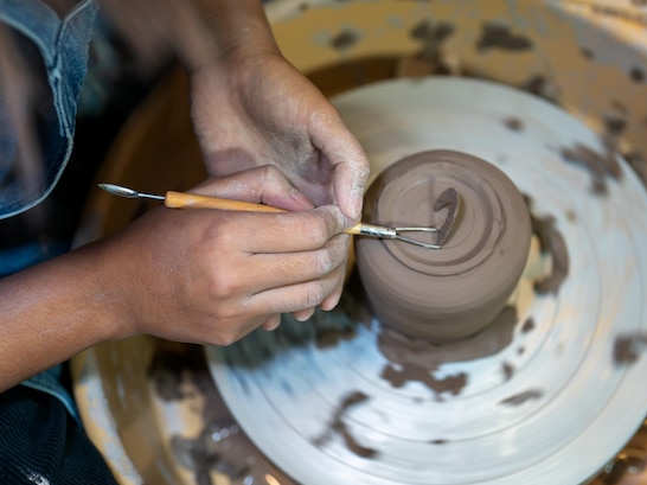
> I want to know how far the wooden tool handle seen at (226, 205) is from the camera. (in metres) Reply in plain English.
It's roughly 0.580 m from the lens.
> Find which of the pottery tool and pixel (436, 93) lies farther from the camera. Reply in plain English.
Pixel (436, 93).
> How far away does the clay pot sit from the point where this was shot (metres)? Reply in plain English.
I'd estimate 0.623 m.
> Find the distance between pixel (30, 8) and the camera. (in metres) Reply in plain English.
Looks like 0.511 m.
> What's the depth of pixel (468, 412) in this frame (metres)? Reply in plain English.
Looks like 0.694 m.
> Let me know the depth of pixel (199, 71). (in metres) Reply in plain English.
Approximately 0.673 m.
